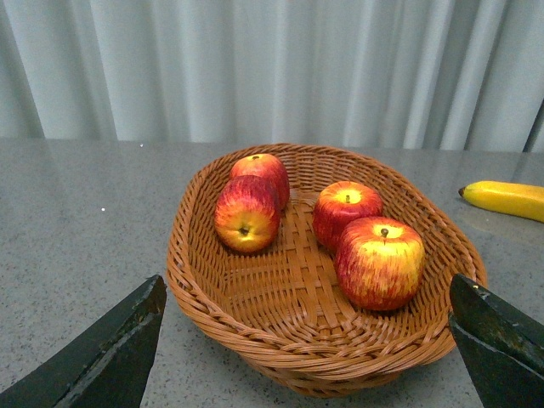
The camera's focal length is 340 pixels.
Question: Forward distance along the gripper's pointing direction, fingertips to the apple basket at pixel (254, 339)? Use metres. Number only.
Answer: 0.049

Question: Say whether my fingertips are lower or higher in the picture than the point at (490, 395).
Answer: higher

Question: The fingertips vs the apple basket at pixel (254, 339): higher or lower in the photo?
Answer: higher

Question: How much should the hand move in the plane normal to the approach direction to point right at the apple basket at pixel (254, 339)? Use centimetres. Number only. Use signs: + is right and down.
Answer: -1.8, 8.7

